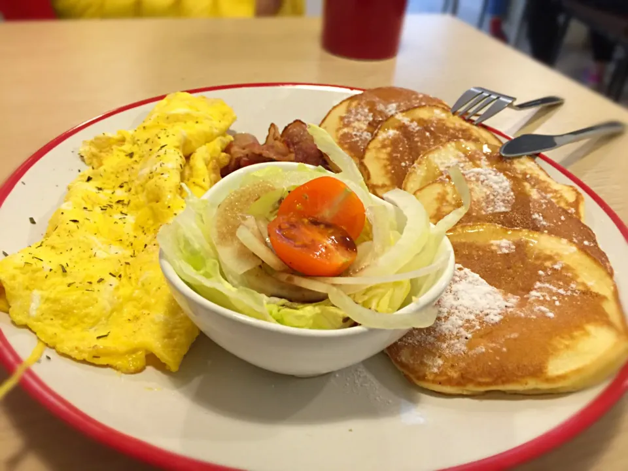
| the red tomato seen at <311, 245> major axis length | 3.2 cm |
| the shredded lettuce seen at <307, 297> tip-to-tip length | 10.6 cm |
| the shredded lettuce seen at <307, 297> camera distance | 25.7 cm |
